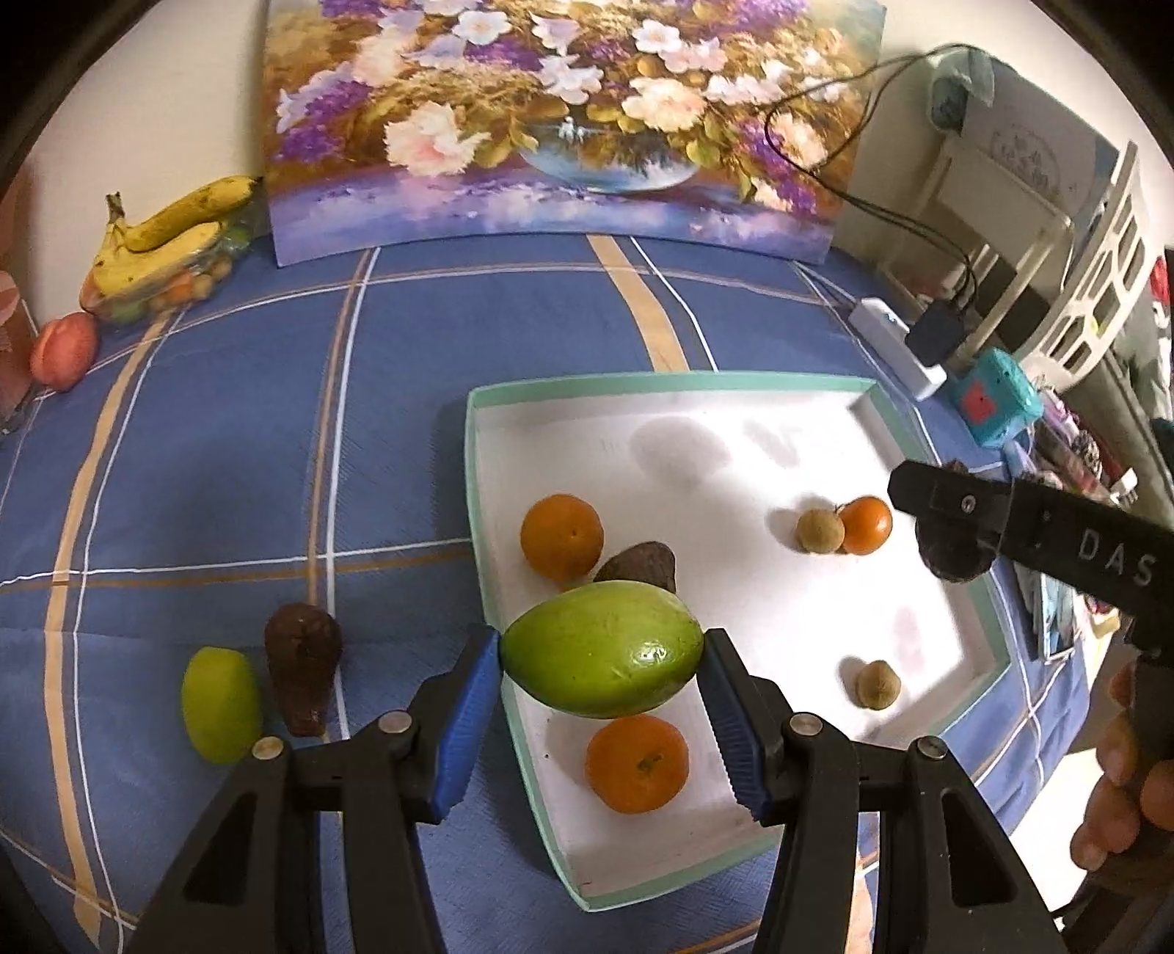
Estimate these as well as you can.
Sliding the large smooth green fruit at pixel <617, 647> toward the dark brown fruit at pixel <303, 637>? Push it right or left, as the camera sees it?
left

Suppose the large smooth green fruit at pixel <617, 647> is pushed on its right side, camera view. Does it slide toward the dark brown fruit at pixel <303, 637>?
yes

